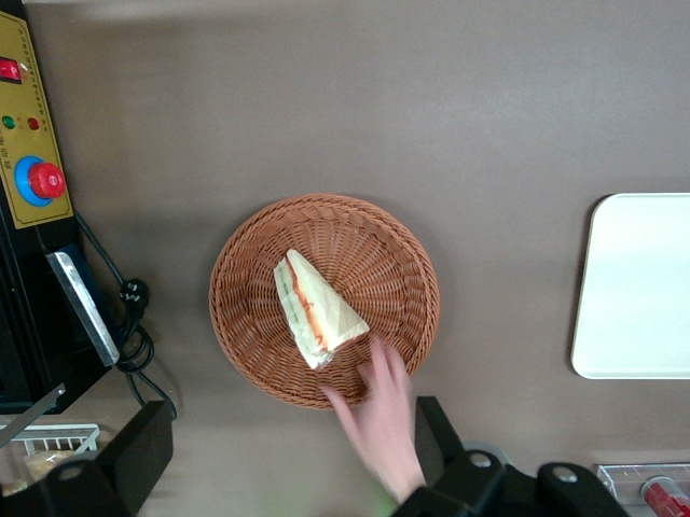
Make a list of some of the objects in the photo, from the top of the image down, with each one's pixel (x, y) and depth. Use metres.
- brown wicker basket: [369, 256], 0.558 m
- wrapped sandwich: [320, 321], 0.483 m
- white tray: [633, 321], 0.577 m
- white plastic basket: [79, 438], 0.635 m
- clear plastic container: [625, 483], 0.646 m

